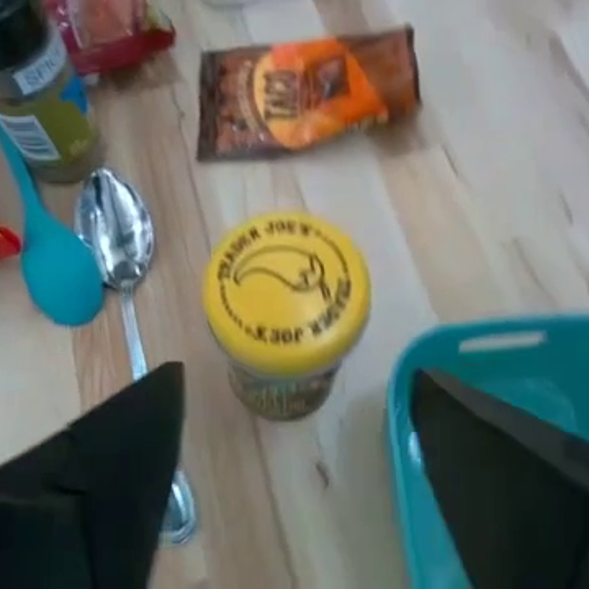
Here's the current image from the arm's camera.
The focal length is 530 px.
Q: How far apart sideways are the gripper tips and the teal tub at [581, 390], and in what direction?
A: right by 0.129 m
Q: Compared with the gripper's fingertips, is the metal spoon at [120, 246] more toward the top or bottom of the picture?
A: top
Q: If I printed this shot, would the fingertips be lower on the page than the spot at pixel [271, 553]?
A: no
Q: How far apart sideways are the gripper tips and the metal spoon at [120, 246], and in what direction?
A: left by 0.075 m
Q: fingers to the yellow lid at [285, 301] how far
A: approximately 0.044 m
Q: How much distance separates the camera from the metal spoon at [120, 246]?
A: approximately 0.263 m
